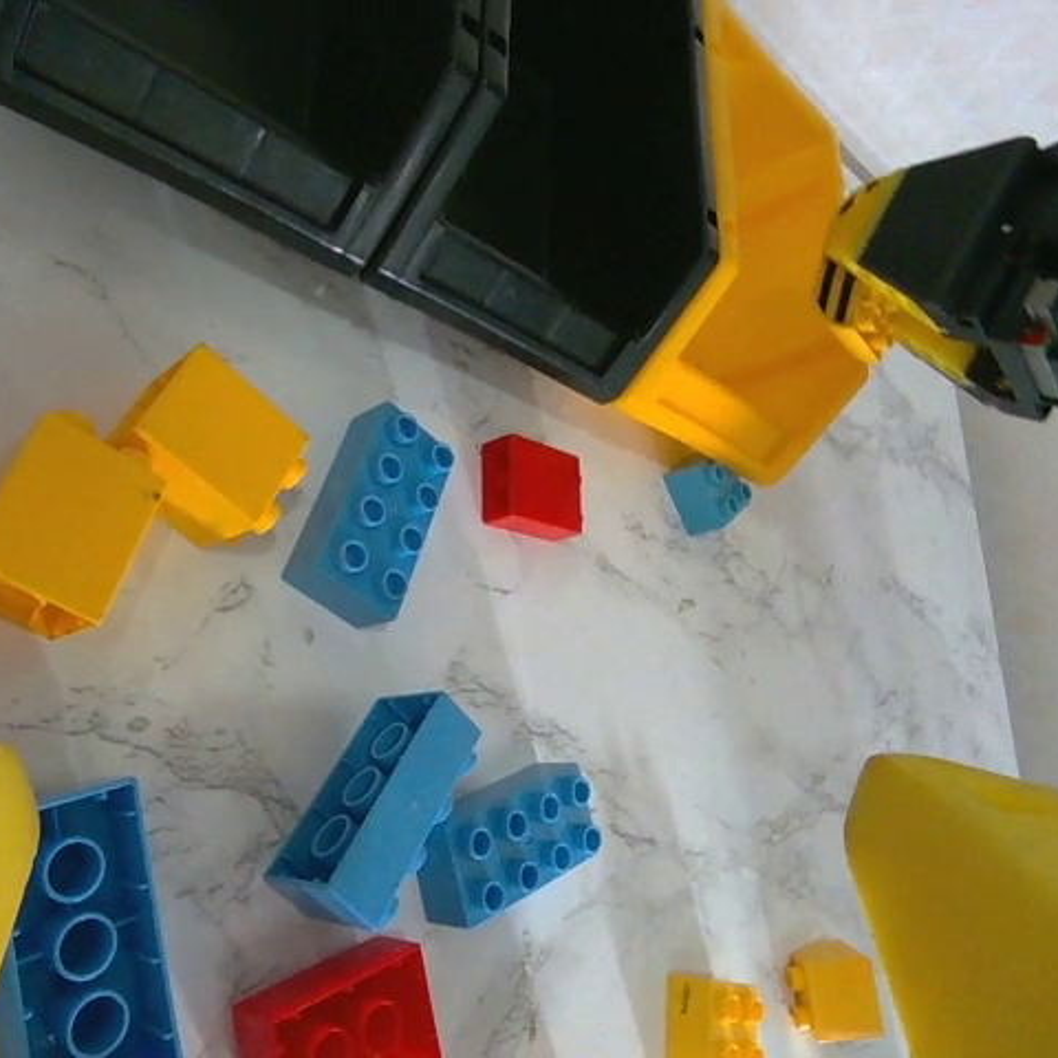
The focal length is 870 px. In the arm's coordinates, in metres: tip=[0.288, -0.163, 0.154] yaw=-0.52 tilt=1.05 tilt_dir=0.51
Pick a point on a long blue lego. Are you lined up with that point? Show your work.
Long blue lego: at (519, 832)
Where the gripper would land if lowered straight down: (61, 795)
Error right in the image ≈ 0.141 m
Error up in the image ≈ -0.007 m
Image right, in the arm's axes = (cos(yaw), sin(yaw)) = (cos(-0.52), sin(-0.52)) = (0.868, -0.497)
Image up, in the arm's axes = (-sin(yaw), cos(yaw)) = (0.497, 0.868)
Move = error right × image right + error up × image up = 0.141 × (0.868, -0.497) + (-0.007) × (0.497, 0.868) = (0.119, -0.076) m
Target = tip + move = (0.288, -0.163) + (0.119, -0.076) = (0.407, -0.239) m
Distance to move = √(0.119² + (-0.076)²) = 0.141 m
Lined up (within 0.02 m)? 0.141 ≥ 0.02, so no
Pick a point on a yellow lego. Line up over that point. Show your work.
Yellow lego: at (225, 450)
Where the gripper would land if lowered straight down: (61, 795)
Error right in the image ≈ 0.026 m
Error up in the image ≈ 0.084 m
Image right, in the arm's axes = (cos(yaw), sin(yaw)) = (cos(-0.52), sin(-0.52)) = (0.868, -0.497)
Image up, in the arm's axes = (-sin(yaw), cos(yaw)) = (0.497, 0.868)
Move = error right × image right + error up × image up = 0.026 × (0.868, -0.497) + 0.084 × (0.497, 0.868) = (0.064, 0.060) m
Target = tip + move = (0.288, -0.163) + (0.064, 0.060) = (0.352, -0.103) m
Distance to move = √(0.064² + 0.060²) = 0.088 m
Already lined up (within 0.02 m)? 0.088 ≥ 0.02, so no
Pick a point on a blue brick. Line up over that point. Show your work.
Blue brick: at (353, 847)
Where the gripper would land if lowered straight down: (61, 795)
Error right in the image ≈ 0.071 m
Error up in the image ≈ -0.010 m
Image right, in the arm's axes = (cos(yaw), sin(yaw)) = (cos(-0.52), sin(-0.52)) = (0.868, -0.497)
Image up, in the arm's axes = (-sin(yaw), cos(yaw)) = (0.497, 0.868)
Move = error right × image right + error up × image up = 0.071 × (0.868, -0.497) + (-0.010) × (0.497, 0.868) = (0.057, -0.044) m
Target = tip + move = (0.288, -0.163) + (0.057, -0.044) = (0.345, -0.207) m
Distance to move = √(0.057² + (-0.044)²) = 0.072 m
Already lined up (within 0.02 m)? 0.072 ≥ 0.02, so no
